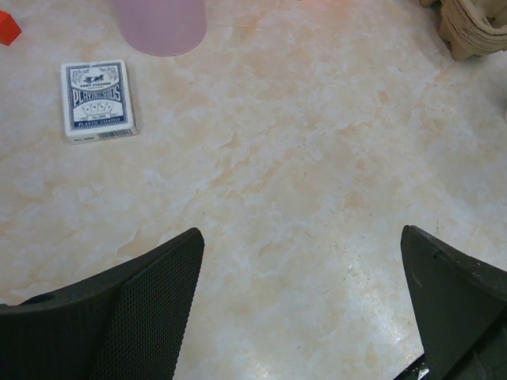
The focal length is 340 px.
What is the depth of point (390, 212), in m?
0.406
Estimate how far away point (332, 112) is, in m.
0.439
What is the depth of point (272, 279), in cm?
35.3
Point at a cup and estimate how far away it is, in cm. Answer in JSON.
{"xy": [162, 24], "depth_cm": 37.8}
